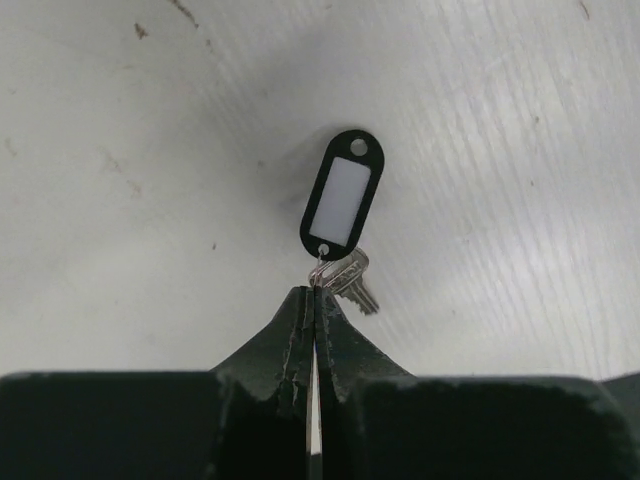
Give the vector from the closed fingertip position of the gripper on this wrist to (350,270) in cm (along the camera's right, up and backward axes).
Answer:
(1.3, 0.8, -2.3)

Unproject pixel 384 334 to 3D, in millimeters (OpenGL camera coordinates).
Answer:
(28, -41, -188)

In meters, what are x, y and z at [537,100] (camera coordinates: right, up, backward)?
(0.066, 0.043, -0.132)

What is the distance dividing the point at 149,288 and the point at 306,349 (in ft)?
0.406

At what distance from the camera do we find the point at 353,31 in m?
0.129

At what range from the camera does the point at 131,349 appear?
0.215 m

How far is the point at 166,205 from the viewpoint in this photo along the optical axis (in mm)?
168

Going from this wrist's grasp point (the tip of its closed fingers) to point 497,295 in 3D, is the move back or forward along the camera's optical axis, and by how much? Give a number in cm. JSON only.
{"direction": "forward", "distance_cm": 2.2}

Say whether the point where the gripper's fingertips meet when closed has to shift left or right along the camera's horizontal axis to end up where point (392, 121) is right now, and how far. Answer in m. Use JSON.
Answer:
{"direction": "right", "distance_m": 0.025}

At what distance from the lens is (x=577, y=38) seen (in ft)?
0.399

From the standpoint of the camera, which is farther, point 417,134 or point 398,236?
point 398,236

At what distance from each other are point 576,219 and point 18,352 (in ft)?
0.891

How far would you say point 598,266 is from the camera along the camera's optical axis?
0.521ft

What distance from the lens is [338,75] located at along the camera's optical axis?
0.136 meters

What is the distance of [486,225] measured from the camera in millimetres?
156

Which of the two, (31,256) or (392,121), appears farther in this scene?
(31,256)

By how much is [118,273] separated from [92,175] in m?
0.046

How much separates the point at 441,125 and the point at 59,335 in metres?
0.206

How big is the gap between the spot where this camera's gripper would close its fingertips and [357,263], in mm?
29

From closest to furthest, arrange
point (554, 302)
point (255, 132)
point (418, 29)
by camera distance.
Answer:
point (418, 29) < point (255, 132) < point (554, 302)

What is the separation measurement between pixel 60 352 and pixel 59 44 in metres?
0.156

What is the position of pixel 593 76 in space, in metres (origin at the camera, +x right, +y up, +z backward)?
(0.080, 0.048, -0.126)

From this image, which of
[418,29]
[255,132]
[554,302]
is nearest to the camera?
[418,29]

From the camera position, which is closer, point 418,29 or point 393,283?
point 418,29

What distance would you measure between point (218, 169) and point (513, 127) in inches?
3.97

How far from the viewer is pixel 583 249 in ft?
0.512

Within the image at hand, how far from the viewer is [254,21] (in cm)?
13.0
